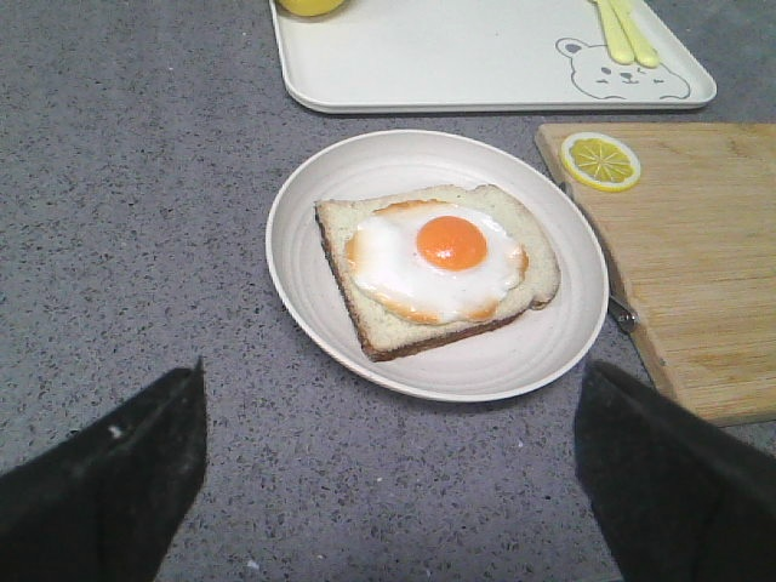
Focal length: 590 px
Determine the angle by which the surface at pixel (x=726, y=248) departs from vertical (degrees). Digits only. 89
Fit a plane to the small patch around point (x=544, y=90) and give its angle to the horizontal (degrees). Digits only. 0
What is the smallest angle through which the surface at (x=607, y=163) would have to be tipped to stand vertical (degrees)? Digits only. 86
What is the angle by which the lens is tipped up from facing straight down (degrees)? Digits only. 37
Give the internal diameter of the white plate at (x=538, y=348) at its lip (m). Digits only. 0.19
